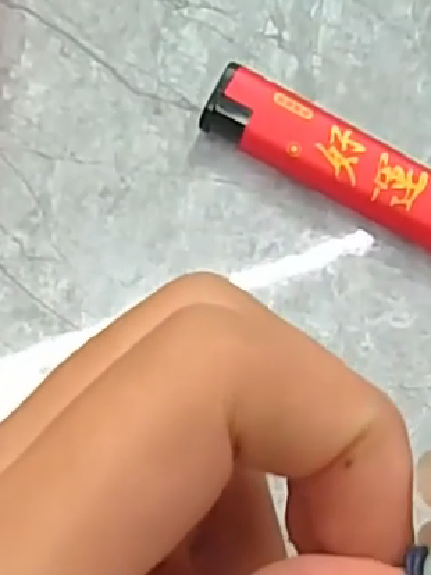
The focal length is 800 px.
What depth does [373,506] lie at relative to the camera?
9.1 cm

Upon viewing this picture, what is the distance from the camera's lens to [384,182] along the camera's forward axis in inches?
8.00

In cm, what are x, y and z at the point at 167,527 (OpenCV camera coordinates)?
(-0.5, 2.4, 8.1)

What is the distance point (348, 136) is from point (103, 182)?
64 mm

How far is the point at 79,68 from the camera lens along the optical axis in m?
0.222

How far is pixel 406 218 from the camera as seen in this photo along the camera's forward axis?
0.665 ft

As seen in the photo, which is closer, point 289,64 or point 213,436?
point 213,436

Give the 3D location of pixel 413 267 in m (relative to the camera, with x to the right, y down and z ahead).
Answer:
(0.052, -0.005, 0.209)

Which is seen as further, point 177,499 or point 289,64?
point 289,64

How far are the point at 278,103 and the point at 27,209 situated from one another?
69 millimetres

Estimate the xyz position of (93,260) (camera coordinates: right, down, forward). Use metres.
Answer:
(-0.031, -0.007, 0.211)

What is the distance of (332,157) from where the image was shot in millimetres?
205

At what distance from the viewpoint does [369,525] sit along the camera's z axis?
0.091 metres

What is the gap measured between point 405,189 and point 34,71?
10.1 cm

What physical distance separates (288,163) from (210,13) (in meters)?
0.049

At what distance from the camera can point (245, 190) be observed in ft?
0.704

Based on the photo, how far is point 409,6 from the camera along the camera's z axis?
225mm

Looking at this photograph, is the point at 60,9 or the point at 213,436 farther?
the point at 60,9

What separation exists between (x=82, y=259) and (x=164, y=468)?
0.137 m

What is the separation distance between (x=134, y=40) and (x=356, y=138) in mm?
65

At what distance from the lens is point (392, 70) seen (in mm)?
221
